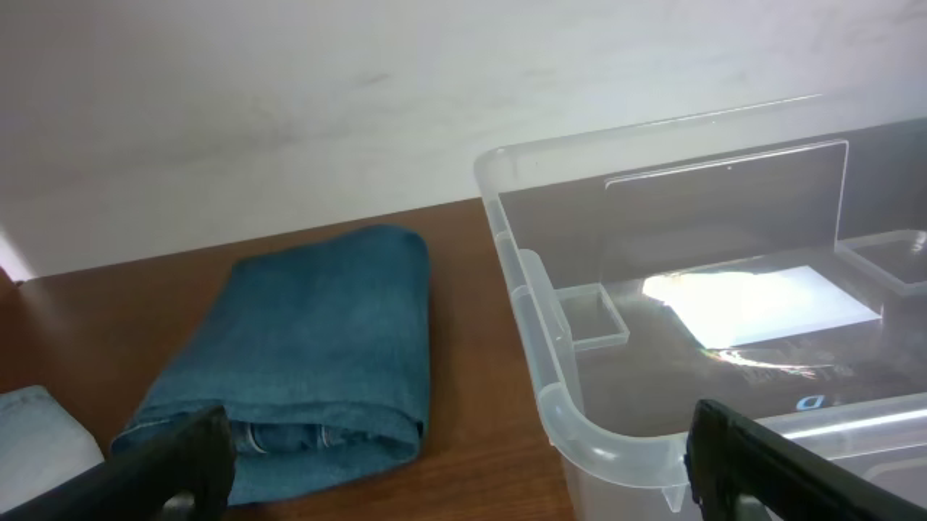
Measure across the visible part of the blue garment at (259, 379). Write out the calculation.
True span ≈ 19.1 cm
Edge pixels: (137, 412), (427, 336)
Span in pixels = √((427 − 137)² + (412 − 336)²) = 300 px
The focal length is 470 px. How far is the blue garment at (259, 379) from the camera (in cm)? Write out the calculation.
Distance = focal length × true span ÷ span in pixels = 470 × 19.1 ÷ 300 = 29.9 cm
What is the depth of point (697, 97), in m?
0.59
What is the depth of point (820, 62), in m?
0.58
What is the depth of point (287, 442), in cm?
28.6
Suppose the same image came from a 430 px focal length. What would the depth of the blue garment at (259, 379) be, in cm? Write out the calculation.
Distance = focal length × true span ÷ span in pixels = 430 × 19.1 ÷ 300 = 27.4 cm
